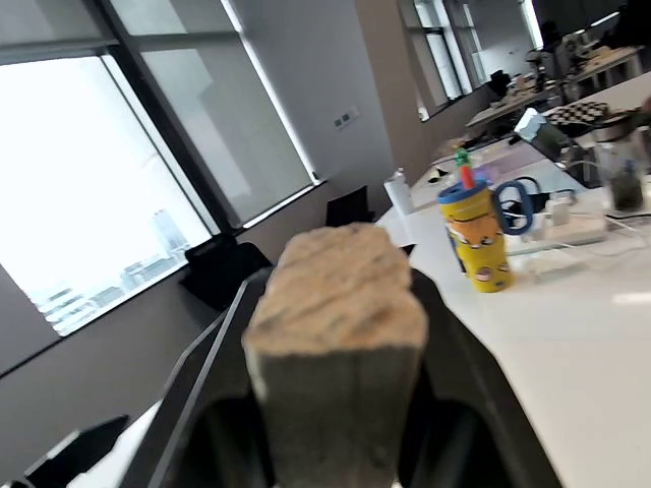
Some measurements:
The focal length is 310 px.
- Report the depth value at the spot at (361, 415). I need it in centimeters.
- 6.0 centimeters.
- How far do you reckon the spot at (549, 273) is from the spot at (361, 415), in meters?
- 0.600 meters.
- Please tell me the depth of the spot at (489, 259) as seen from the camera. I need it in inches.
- 21.0 inches.
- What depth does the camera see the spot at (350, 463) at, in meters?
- 0.064 meters.
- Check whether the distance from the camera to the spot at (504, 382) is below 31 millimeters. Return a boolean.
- False
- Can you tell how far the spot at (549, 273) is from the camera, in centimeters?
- 53.2 centimeters.
